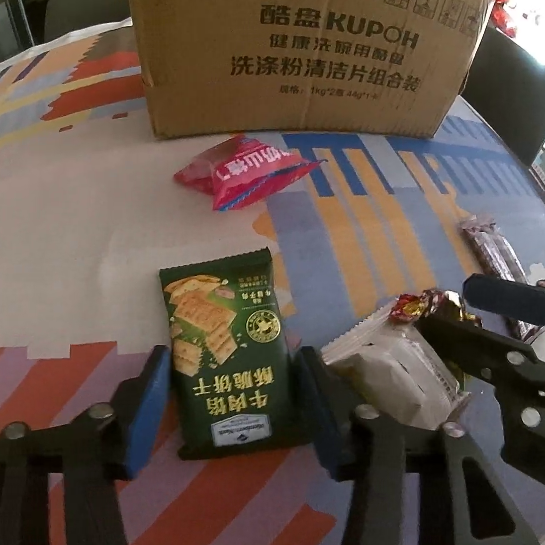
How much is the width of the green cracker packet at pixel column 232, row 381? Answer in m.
0.044

